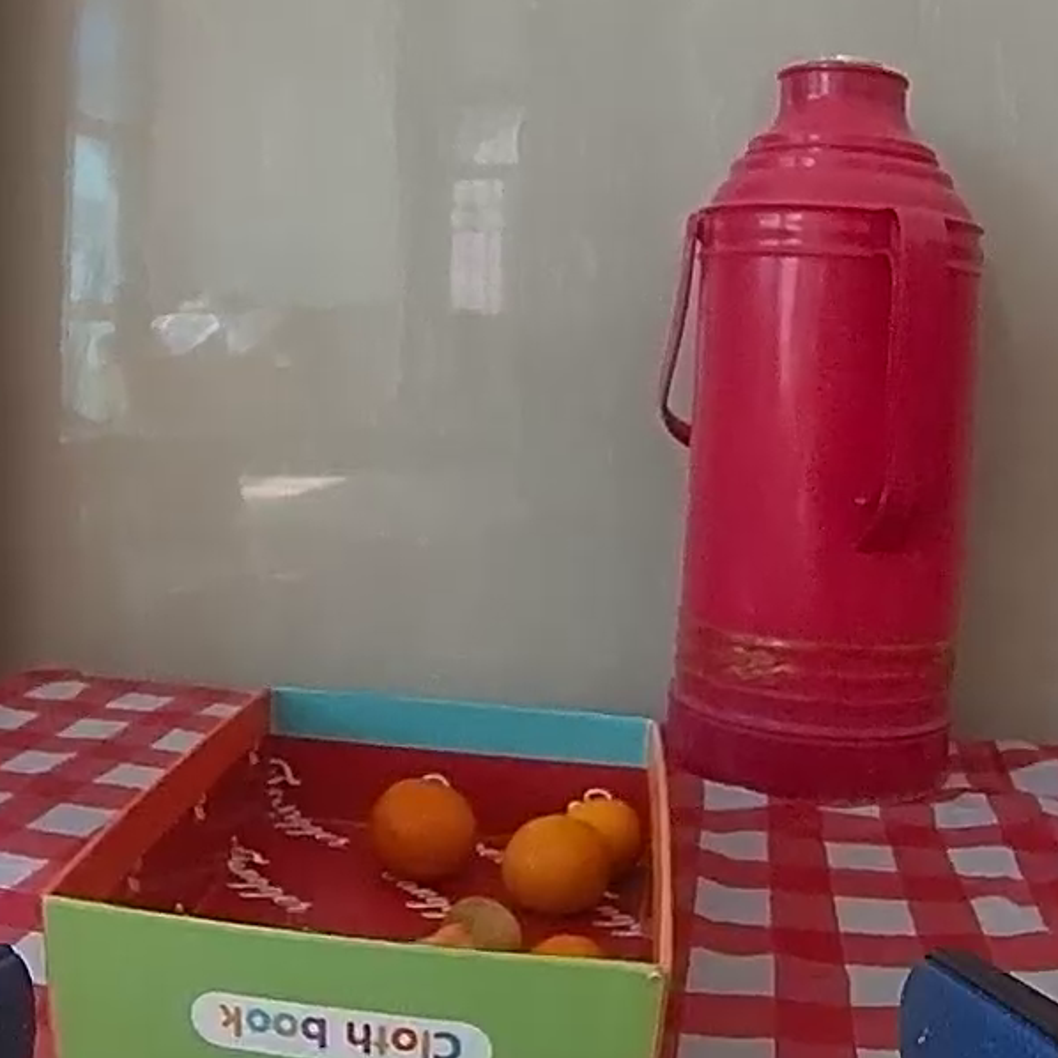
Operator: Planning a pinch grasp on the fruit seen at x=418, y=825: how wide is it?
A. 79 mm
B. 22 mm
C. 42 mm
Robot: C
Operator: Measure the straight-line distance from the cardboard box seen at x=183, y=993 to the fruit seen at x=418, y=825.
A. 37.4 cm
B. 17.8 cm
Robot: B
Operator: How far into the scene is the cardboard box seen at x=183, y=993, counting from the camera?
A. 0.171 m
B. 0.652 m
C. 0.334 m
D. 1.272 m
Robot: C
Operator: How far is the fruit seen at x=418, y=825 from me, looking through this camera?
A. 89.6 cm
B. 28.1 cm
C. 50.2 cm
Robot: C
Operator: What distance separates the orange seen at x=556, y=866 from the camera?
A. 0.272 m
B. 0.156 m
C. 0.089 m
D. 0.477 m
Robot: D
